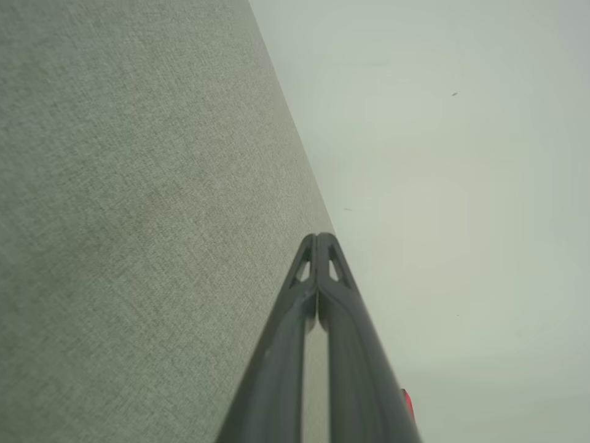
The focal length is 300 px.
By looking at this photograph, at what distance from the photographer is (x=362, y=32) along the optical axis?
0.50 m

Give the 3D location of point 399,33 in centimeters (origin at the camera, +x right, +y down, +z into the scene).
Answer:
(17.5, -31.5, 49.6)

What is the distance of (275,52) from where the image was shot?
53.7 cm

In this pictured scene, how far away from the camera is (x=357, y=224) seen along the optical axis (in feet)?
2.09

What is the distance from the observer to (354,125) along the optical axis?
56.7 cm

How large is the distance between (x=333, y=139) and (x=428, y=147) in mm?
178

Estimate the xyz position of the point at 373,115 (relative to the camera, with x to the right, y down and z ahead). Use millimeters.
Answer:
(147, -197, 555)

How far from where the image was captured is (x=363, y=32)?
50.4cm

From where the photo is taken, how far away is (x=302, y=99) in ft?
1.85

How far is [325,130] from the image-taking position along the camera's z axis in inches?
22.83

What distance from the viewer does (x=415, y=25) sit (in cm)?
48.7

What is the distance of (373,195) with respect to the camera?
0.61 meters

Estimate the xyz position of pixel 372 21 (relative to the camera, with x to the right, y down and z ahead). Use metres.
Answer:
(0.129, -0.332, 0.496)
